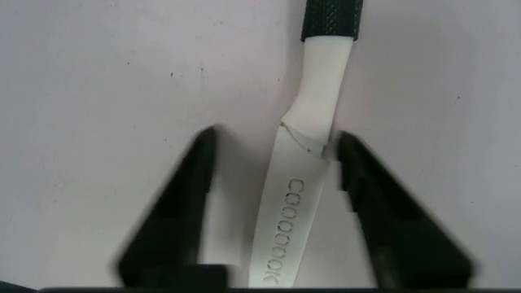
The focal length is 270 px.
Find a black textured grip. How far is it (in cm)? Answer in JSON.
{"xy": [334, 19], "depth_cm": 10.2}
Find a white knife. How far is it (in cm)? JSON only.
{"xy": [304, 196], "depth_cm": 12.5}
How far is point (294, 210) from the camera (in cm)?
12.6
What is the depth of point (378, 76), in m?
0.123
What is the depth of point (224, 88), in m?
0.122
